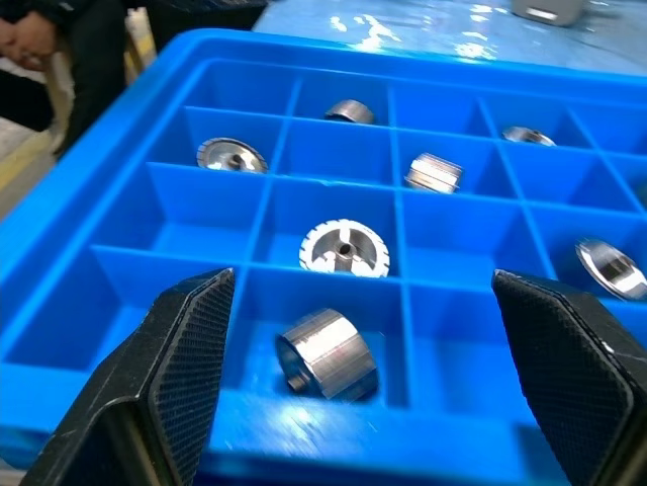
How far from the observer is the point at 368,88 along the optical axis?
0.233 metres

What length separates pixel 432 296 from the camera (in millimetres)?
142

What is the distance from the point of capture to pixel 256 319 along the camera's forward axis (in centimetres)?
15.6

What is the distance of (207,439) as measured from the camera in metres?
0.083

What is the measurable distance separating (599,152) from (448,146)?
78 millimetres

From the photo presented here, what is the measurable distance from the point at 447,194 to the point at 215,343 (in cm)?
12.5

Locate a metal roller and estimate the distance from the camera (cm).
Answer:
[326,354], 12.6 cm

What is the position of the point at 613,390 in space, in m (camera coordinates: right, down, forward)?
(0.046, 0.023, 0.061)

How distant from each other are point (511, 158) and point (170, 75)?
0.181 meters

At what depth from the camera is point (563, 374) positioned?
73 mm

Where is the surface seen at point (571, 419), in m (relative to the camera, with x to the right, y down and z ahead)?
(0.046, 0.031, 0.071)

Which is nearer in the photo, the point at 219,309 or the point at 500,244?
the point at 219,309

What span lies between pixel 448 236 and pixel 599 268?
6.1 centimetres

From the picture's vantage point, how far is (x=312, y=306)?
0.152 metres

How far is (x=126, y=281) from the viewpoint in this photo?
0.144 metres

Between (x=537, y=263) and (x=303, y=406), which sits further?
(x=537, y=263)

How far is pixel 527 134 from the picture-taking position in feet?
0.735

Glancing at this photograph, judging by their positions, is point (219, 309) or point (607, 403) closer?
point (607, 403)
